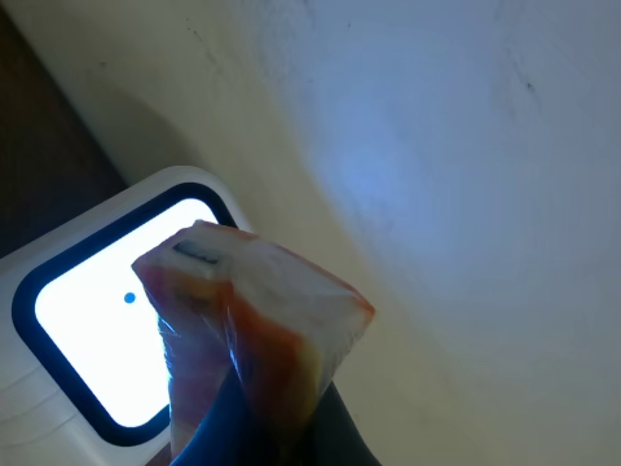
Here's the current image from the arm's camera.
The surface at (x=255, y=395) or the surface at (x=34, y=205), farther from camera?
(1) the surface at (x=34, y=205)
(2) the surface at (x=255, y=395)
1
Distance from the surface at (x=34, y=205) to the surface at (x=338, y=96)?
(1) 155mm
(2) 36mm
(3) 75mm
1
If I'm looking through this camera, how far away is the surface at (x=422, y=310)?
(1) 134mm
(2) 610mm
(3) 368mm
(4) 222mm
4
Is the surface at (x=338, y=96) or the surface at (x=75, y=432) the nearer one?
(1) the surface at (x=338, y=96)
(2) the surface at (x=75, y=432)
2
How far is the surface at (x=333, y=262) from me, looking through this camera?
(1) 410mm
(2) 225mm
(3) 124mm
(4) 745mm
2
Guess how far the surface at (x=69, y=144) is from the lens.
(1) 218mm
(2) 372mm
1
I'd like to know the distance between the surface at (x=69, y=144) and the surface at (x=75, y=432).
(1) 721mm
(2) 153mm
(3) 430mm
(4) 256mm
2
